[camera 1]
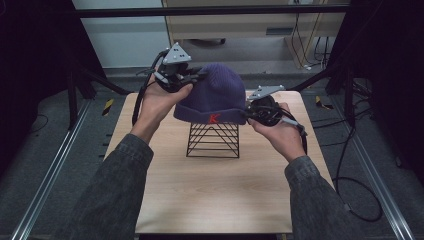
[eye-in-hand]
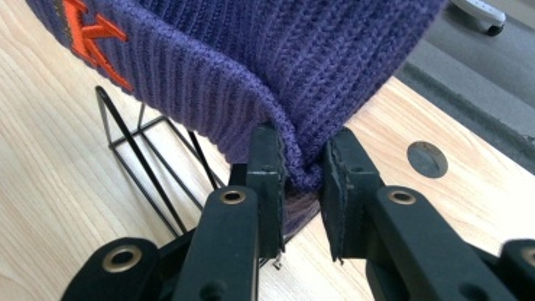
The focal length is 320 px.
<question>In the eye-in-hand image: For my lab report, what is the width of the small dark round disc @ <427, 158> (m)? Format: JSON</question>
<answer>{"result_m": 0.049}</answer>
